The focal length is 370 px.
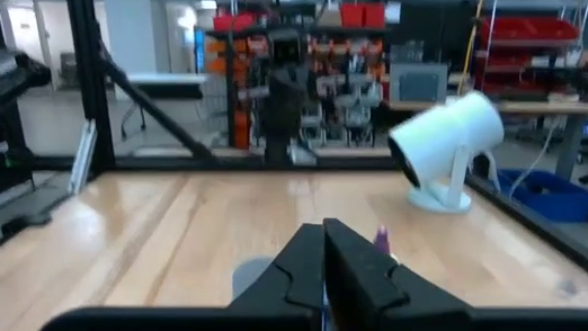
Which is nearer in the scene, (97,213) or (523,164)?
(97,213)

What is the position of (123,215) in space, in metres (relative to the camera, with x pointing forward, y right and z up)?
(0.556, -0.263, -0.077)

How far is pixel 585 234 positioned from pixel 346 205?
93.81 inches

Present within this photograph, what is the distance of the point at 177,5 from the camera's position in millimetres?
4492

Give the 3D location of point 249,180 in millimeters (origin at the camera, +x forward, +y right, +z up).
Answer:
(709, -86, -30)

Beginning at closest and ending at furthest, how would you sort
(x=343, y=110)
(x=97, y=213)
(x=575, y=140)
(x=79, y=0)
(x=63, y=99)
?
(x=97, y=213) → (x=79, y=0) → (x=343, y=110) → (x=575, y=140) → (x=63, y=99)

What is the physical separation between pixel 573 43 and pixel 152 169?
484.0cm

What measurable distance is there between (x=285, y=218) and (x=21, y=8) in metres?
4.66

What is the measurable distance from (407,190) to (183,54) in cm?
454.5

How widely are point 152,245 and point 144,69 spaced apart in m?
4.68

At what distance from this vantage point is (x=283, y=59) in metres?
0.58

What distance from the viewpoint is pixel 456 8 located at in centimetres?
402.7

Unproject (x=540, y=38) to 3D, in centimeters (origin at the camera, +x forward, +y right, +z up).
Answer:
(401.2, 266.6, 137.3)

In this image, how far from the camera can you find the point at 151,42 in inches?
180.95

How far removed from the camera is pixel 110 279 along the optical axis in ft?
1.32

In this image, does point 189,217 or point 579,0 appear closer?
point 189,217

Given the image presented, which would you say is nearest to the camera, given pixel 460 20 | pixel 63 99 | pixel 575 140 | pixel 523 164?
pixel 575 140

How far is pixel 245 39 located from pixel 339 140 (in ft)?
3.06

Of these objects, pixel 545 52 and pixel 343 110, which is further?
pixel 545 52

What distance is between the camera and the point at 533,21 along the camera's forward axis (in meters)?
4.13

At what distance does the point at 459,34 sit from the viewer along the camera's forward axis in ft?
13.29

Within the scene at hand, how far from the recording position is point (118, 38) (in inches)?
181.07

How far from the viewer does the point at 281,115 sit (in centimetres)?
73.5
